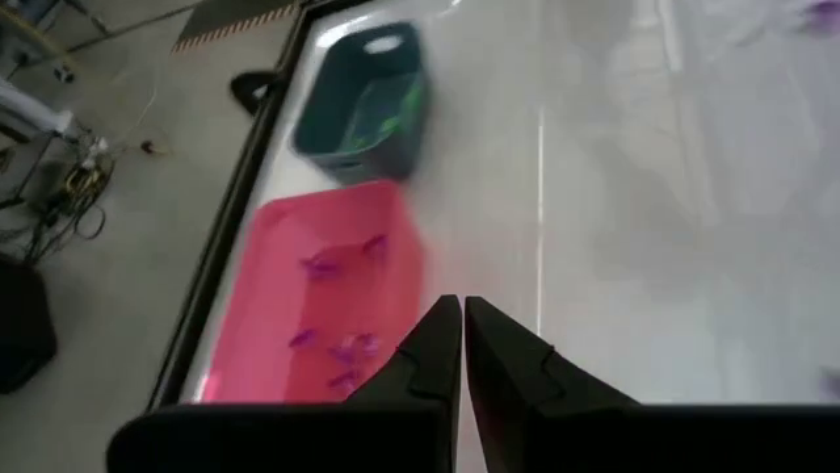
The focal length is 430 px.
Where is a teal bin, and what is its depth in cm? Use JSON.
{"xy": [335, 125], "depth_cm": 41.6}
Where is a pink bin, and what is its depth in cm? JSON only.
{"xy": [269, 281], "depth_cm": 32.8}
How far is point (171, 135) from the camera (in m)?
2.328
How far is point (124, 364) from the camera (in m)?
1.647
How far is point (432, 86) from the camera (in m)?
0.417
